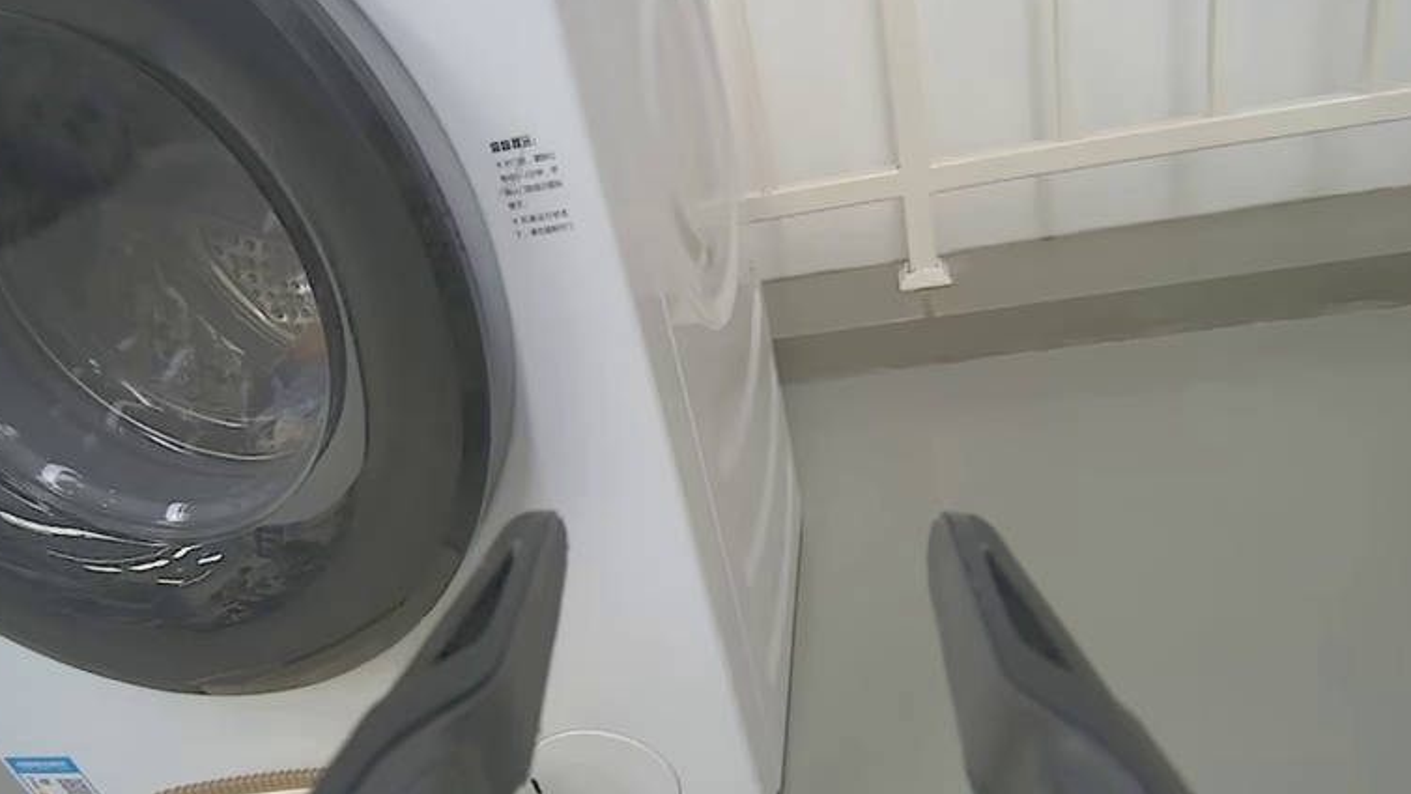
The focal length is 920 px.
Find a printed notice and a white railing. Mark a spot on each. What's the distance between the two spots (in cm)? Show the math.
Printed notice: pixel (533, 189), depth ≈ 40.6 cm
White railing: pixel (1064, 155), depth ≈ 114.6 cm
Difference in the image plane ≈ 55.4 cm
Depth difference = 114.6 - 40.6 = 74.0 cm
Total distance = √(difference in the image plane² + depth difference²) = √(55.4² + 74.0²) = 92.4 cm
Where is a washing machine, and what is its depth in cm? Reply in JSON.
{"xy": [126, 90], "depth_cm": 43.3}
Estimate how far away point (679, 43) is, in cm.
56.8
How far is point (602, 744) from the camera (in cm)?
56.3
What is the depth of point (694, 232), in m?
0.561
